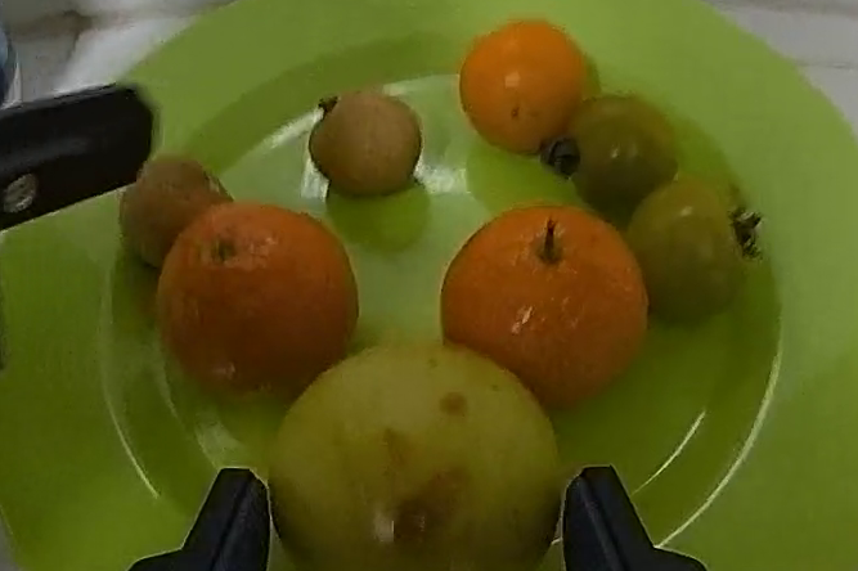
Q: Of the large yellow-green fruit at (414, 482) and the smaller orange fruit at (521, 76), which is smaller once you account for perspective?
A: smaller orange fruit
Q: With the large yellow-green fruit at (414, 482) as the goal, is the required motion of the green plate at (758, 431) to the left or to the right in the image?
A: left
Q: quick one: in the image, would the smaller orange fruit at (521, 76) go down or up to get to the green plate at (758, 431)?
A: down
